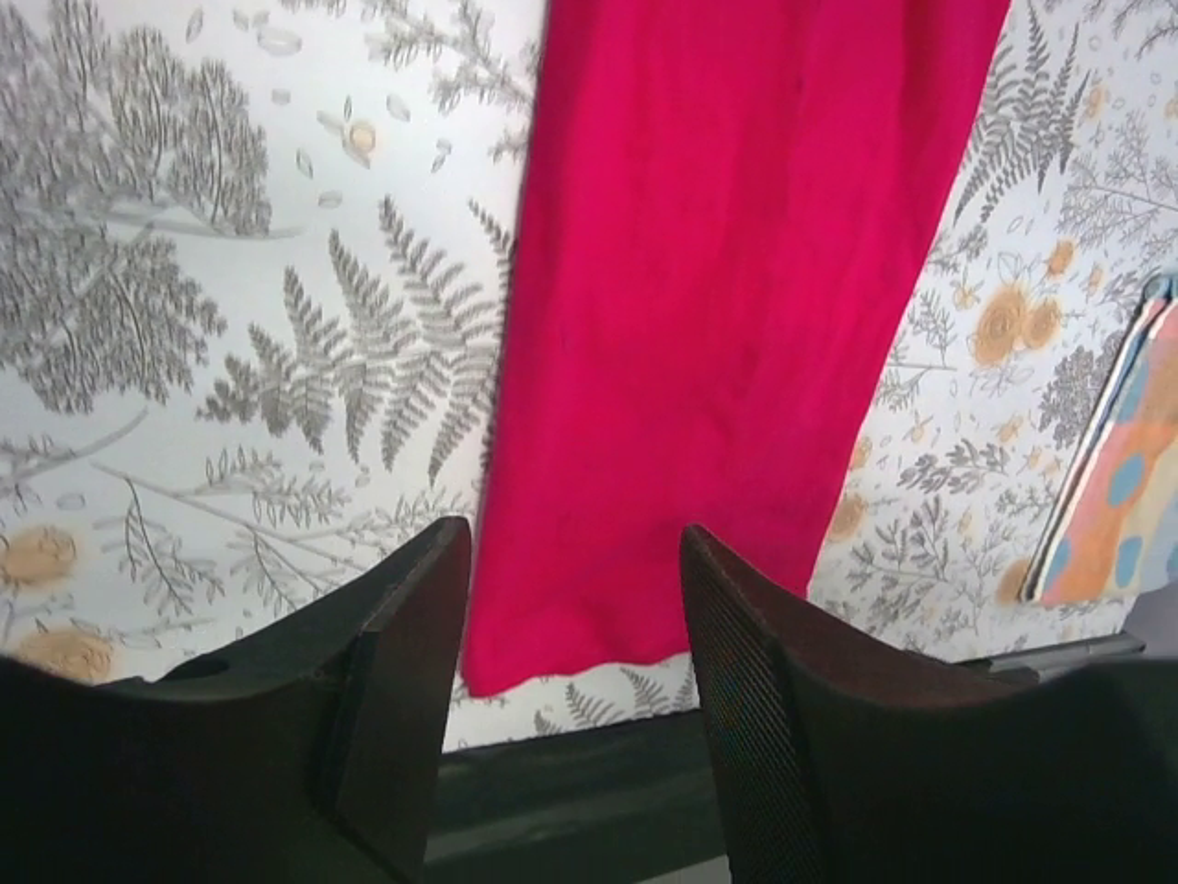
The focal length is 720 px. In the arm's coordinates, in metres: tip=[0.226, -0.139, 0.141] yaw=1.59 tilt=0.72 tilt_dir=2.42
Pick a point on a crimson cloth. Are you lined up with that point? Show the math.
Crimson cloth: pixel (742, 164)
Spot straight below the gripper: (388, 387)
Error right in the image ≈ 0.142 m
Error up in the image ≈ 0.073 m
Image right, in the arm's axes = (cos(yaw), sin(yaw)) = (cos(1.59), sin(1.59)) = (-0.019, 1.000)
Image up, in the arm's axes = (-sin(yaw), cos(yaw)) = (-1.000, -0.019)
Move = error right × image right + error up × image up = 0.142 × (-0.019, 1.000) + 0.073 × (-1.000, -0.019) = (-0.076, 0.141) m
Target = tip + move = (0.226, -0.139) + (-0.076, 0.141) = (0.150, 0.002) m
Length of the move = √((-0.076)² + 0.141²) = 0.160 m
Lined up (within 0.02 m)? 0.160 ≥ 0.02, so no
